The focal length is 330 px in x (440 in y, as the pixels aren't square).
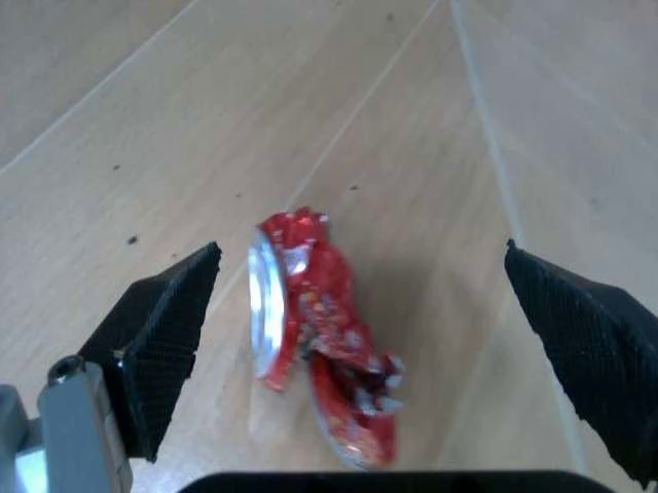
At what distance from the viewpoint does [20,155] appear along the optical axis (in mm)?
206

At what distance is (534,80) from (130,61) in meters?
0.315

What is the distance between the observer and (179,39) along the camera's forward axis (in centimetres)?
24.4

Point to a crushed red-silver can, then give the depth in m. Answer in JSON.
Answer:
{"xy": [313, 344], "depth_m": 0.152}

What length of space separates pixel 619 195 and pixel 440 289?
0.163 meters

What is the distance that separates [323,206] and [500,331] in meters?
0.126

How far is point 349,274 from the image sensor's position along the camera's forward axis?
173 millimetres

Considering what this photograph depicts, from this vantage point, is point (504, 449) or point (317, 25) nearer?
point (504, 449)

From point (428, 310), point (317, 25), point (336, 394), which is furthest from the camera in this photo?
point (317, 25)

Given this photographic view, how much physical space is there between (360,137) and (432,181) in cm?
5.6

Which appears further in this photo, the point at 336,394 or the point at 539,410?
the point at 539,410

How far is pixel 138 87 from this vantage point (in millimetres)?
229

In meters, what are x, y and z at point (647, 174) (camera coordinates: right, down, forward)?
(0.254, -0.043, 0.257)

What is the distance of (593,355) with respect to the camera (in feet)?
0.264

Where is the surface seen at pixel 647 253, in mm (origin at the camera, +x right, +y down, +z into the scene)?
(232, 3, 235)

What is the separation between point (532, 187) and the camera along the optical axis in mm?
241

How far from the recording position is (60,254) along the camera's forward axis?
0.191m

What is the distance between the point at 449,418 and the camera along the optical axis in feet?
0.616
